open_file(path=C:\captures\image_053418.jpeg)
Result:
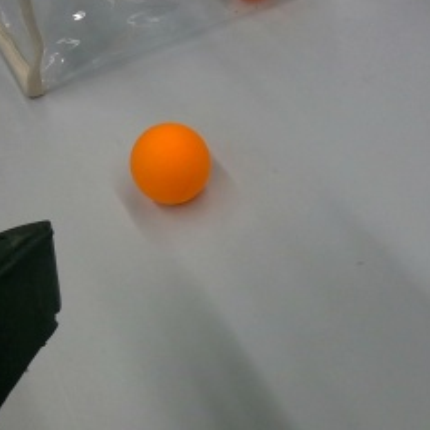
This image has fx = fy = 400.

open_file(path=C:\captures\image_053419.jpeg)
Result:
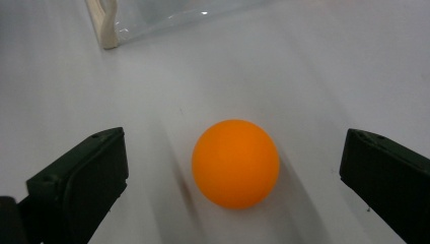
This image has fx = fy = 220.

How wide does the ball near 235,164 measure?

~3.7cm

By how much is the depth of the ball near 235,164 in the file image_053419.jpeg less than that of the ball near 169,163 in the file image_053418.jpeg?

9.5cm

